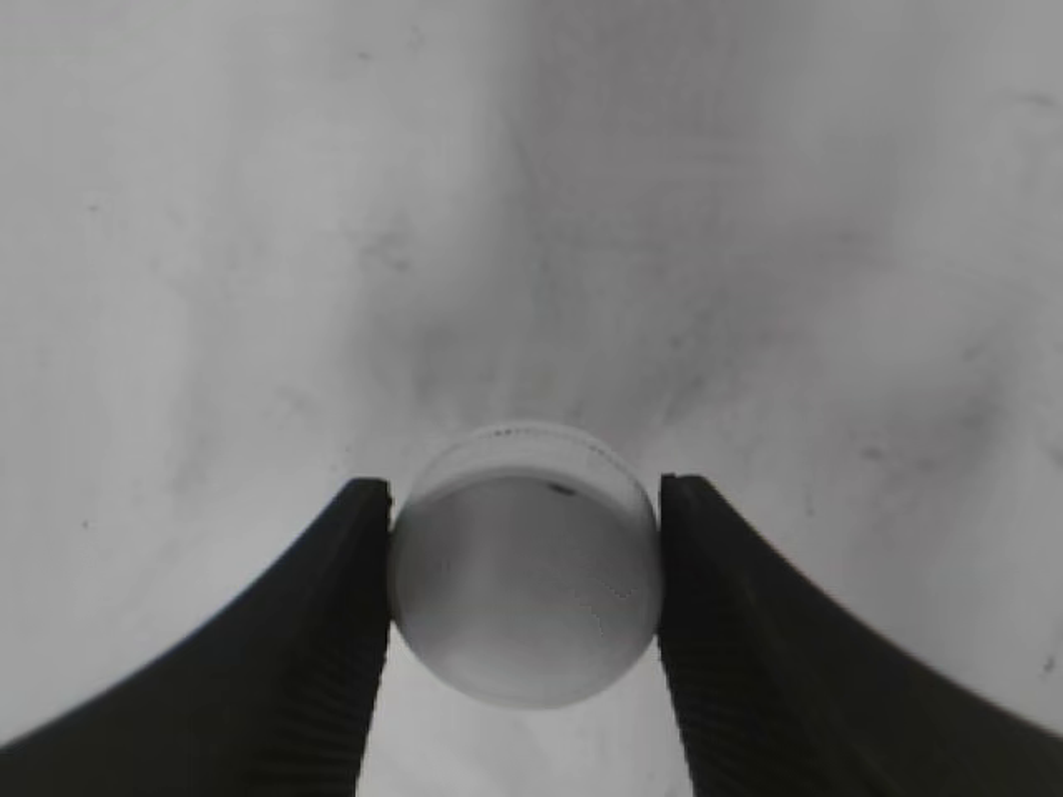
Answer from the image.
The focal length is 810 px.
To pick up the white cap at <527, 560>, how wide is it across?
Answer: My estimate is 0.036 meters.
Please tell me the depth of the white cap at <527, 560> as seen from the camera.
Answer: About 0.107 meters.
